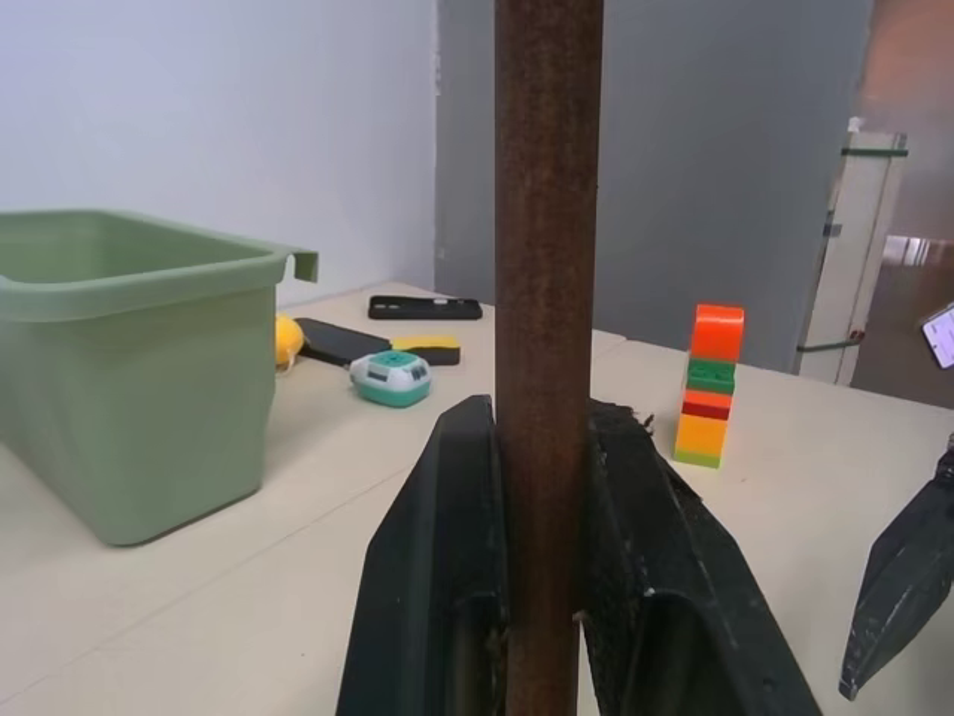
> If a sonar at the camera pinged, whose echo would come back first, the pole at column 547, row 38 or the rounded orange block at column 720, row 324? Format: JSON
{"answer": "the pole"}
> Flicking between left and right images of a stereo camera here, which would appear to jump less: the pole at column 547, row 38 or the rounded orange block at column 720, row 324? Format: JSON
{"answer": "the rounded orange block"}
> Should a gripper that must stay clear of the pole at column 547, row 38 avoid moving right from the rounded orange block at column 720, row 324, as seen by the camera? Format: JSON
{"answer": "no"}
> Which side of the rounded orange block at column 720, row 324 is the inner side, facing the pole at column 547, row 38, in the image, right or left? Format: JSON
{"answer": "left"}
